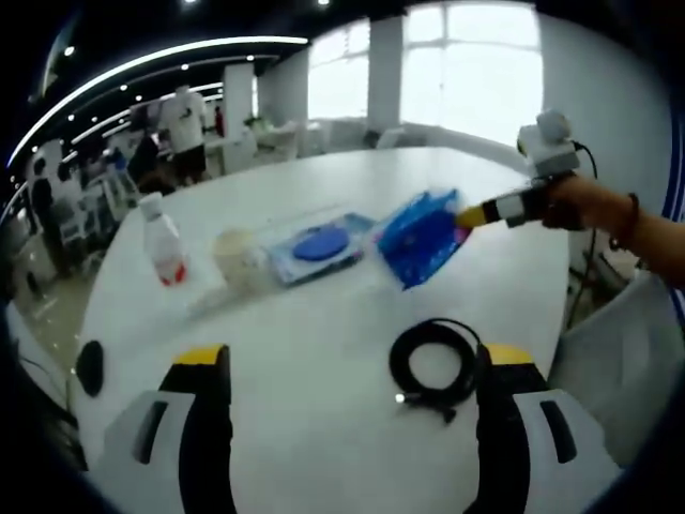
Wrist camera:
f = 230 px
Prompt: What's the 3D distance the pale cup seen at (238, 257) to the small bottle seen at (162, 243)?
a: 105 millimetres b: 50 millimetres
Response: a

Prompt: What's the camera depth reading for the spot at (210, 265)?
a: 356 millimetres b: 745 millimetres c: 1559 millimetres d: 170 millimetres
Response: a

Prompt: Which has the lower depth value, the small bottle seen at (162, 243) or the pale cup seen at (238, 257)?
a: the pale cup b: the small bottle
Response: b

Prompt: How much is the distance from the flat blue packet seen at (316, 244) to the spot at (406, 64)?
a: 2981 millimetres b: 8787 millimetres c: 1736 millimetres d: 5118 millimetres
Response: a

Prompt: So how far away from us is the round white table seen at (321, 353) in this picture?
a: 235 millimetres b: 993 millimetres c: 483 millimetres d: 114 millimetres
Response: a

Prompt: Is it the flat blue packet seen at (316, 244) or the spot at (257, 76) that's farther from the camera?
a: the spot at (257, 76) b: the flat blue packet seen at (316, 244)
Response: a

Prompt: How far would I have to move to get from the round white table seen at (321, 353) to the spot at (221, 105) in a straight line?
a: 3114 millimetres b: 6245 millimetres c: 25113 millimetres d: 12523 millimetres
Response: b

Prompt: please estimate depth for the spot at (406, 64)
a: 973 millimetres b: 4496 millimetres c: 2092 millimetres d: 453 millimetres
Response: c

